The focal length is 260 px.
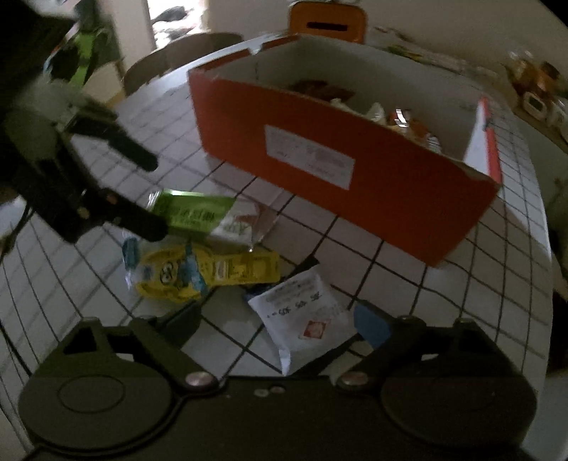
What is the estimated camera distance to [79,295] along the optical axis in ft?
0.636

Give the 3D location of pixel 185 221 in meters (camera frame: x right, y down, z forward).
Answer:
(-0.080, -0.017, 0.214)

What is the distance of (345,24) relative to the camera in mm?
455

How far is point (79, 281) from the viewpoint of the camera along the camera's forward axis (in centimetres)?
20.2

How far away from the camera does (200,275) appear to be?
198 mm

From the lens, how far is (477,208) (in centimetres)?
13.8

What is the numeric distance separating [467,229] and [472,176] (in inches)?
1.91

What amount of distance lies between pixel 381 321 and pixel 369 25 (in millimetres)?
1095

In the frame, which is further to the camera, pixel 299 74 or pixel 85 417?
pixel 299 74

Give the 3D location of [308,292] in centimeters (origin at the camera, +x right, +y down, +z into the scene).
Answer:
(2.0, 3.5, 18.4)

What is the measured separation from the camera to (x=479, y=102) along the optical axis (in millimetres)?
224

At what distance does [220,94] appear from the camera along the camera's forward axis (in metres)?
0.202

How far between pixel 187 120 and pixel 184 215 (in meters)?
0.211

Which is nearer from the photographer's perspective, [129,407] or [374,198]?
[129,407]

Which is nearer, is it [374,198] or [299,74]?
[374,198]

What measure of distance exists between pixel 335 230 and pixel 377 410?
0.640 feet

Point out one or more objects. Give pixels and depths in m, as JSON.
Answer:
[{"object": "white pouch", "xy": [305, 319], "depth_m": 0.170}]

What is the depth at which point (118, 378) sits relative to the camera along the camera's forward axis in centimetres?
4.9
